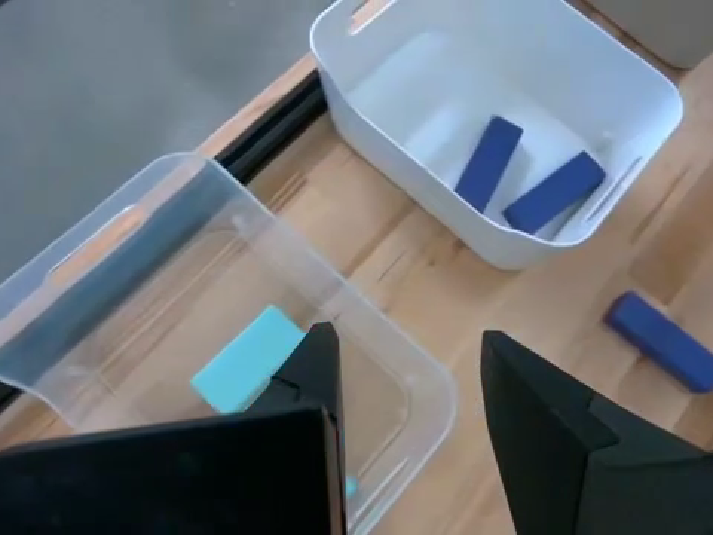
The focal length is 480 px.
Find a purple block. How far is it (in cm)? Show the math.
Location: (574, 180)
Edges: (544, 180), (565, 209)
Size in pixels = sqrt((565 - 544)^2 + (209 - 180)^2) = 36 px
Real size ≈ 2.4 cm
Distance from the camera = focal length * real size / size in pixels = 480 * 2.4 / 36 = 32.0 cm
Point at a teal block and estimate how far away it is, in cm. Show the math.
Location: (230, 381)
Edges: (208, 403), (290, 321)
Size in pixels = sqrt((290 - 208)^2 + (403 - 321)^2) = 116 px
Real size ≈ 6.0 cm
Distance from the camera = focal length * real size / size in pixels = 480 * 6.0 / 116 = 24.8 cm
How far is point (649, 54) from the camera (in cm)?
39.1
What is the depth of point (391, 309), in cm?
31.2
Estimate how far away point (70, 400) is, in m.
0.278
